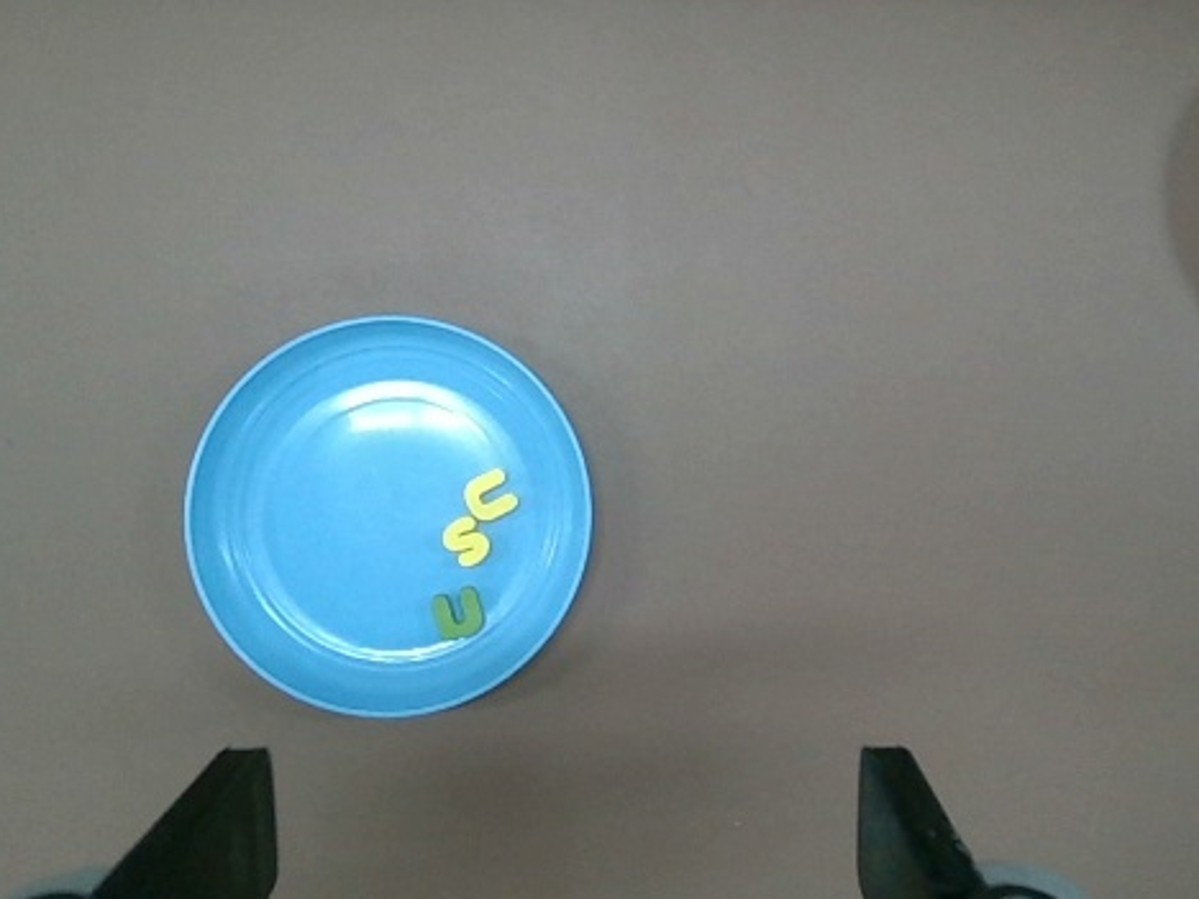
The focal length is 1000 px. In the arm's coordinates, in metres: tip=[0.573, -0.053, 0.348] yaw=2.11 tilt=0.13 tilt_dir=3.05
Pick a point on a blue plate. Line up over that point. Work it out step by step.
Blue plate: pixel (388, 485)
Spot straight below the gripper: (562, 529)
Gap right in the image ≈ -0.088 m
Gap up in the image ≈ 0.024 m
Image right, in the arm's axes = (cos(yaw), sin(yaw)) = (cos(2.11), sin(2.11)) = (-0.513, 0.858)
Image up, in the arm's axes = (-sin(yaw), cos(yaw)) = (-0.858, -0.513)
Move = gap right × image right + gap up × image up = -0.088 × (-0.513, 0.858) + 0.024 × (-0.858, -0.513) = (0.025, -0.088) m
Goal = tip + move = (0.573, -0.053) + (0.025, -0.088) = (0.598, -0.141) m
Length of the move = √(0.025² + (-0.088)²) = 0.091 m
Already lined up (within 0.02 m)? 0.091 ≥ 0.02, so no
